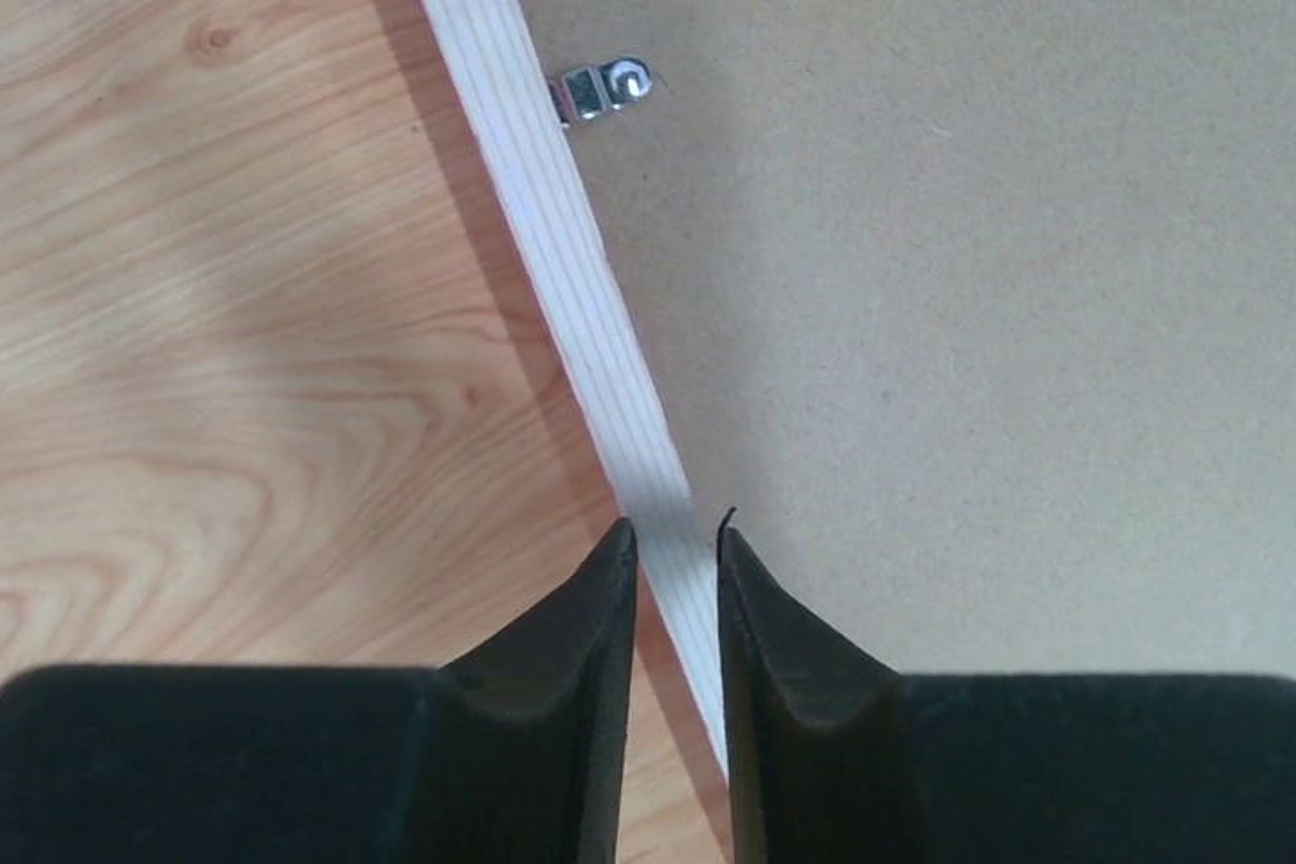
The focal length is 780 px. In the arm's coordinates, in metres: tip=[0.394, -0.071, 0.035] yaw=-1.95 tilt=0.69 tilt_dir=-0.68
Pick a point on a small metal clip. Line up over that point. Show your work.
Small metal clip: at (602, 89)
Spot straight below the gripper: (677, 535)
Error right in the picture ≈ -0.013 m
Error up in the picture ≈ 0.081 m
Picture right, in the arm's axes = (cos(yaw), sin(yaw)) = (cos(-1.95), sin(-1.95)) = (-0.370, -0.929)
Picture up, in the arm's axes = (-sin(yaw), cos(yaw)) = (0.929, -0.370)
Move = error right × picture right + error up × picture up = -0.013 × (-0.370, -0.929) + 0.081 × (0.929, -0.370) = (0.080, -0.018) m
Target = tip + move = (0.394, -0.071) + (0.080, -0.018) = (0.474, -0.089) m
Length of the move = √(0.080² + (-0.018)²) = 0.082 m
Lined up before the move (within 0.02 m)? 0.082 ≥ 0.02, so no
